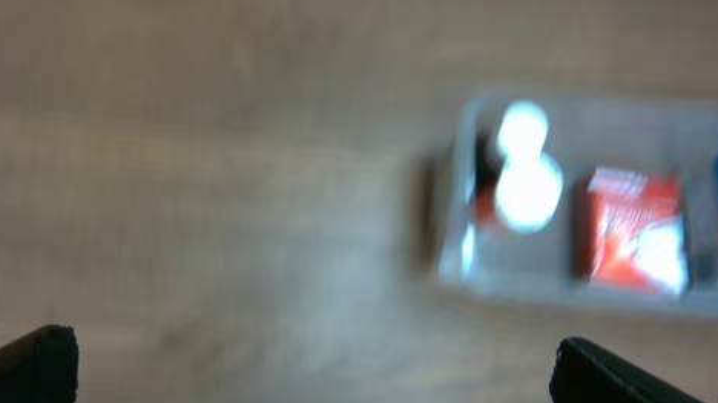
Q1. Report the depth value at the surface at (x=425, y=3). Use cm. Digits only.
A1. 46.6

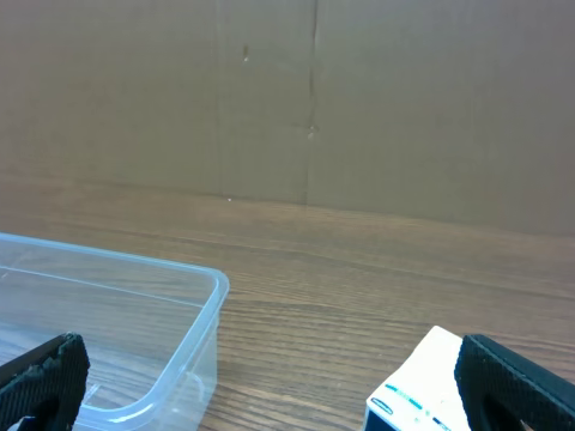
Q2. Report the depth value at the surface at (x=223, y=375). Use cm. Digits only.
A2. 32.5

